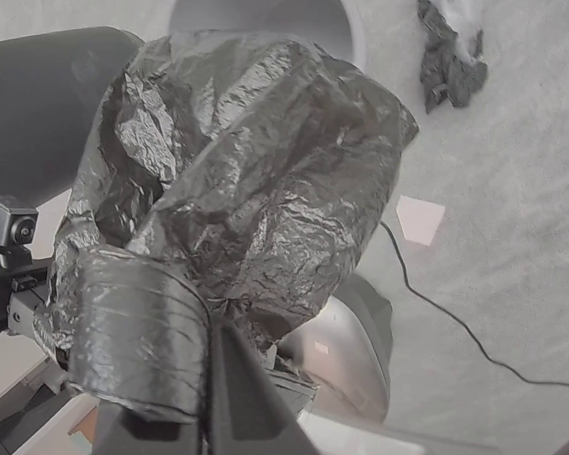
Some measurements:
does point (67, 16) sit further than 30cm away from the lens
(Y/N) Y
